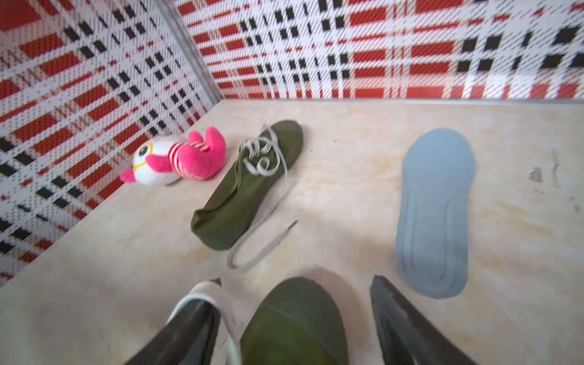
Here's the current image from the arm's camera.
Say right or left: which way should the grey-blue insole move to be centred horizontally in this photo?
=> Left.
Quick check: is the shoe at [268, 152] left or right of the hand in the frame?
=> Left.
